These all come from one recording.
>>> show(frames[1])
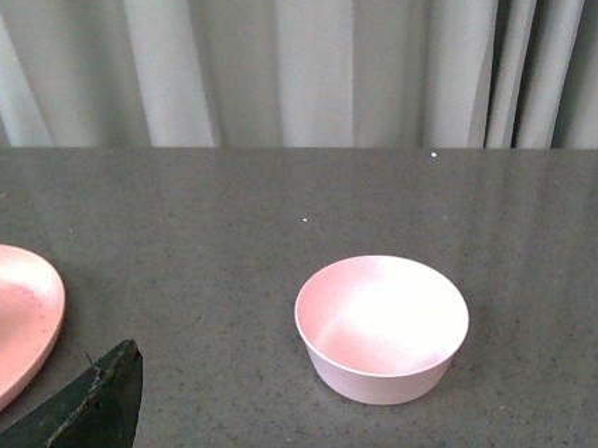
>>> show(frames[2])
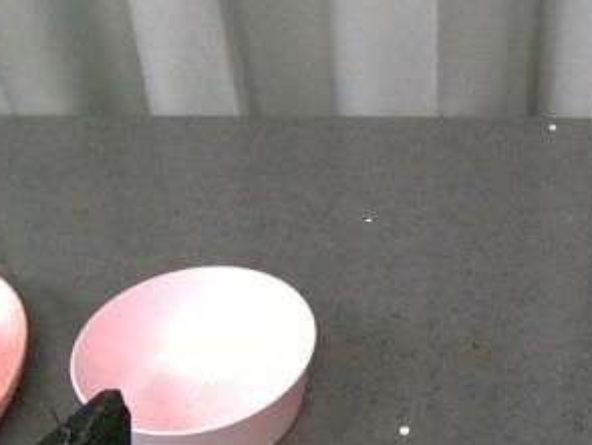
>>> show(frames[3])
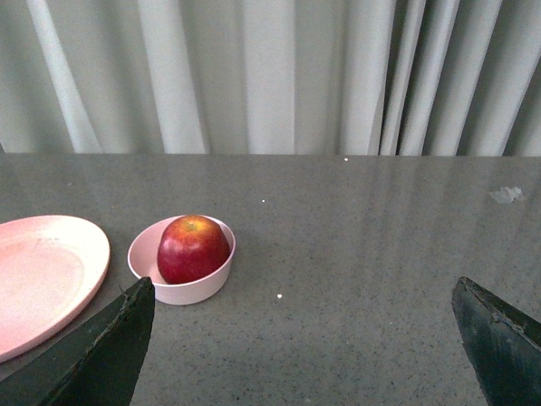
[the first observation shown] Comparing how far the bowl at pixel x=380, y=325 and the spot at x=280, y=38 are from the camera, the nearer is the bowl at pixel x=380, y=325.
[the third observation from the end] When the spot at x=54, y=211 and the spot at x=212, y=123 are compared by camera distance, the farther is the spot at x=212, y=123.
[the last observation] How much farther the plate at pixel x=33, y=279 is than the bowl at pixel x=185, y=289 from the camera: 0.06 m.
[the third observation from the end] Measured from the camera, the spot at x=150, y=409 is 0.38 m away.
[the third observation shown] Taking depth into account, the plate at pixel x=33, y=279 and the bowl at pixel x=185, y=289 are 0.21 m apart.
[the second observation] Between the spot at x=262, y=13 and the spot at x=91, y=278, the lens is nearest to the spot at x=91, y=278.
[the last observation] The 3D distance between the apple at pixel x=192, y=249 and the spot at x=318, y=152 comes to 0.43 m.
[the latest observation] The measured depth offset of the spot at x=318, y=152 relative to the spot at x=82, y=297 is 0.35 m.
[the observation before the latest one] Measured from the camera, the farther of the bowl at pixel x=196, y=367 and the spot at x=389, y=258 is the spot at x=389, y=258.
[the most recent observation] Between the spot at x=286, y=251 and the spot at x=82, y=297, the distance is 0.24 m.
